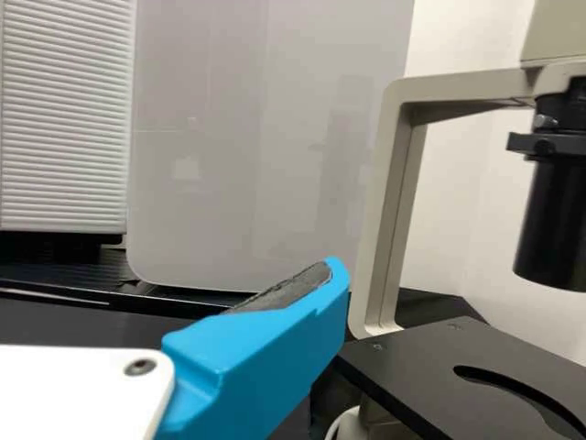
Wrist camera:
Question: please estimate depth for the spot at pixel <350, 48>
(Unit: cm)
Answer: 39

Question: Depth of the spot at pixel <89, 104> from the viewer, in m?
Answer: 0.45

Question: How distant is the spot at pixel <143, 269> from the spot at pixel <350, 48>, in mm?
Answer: 292

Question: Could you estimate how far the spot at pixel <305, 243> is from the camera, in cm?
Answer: 43

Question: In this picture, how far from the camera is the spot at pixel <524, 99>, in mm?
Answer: 261

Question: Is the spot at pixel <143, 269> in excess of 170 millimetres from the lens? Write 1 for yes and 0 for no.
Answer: 1

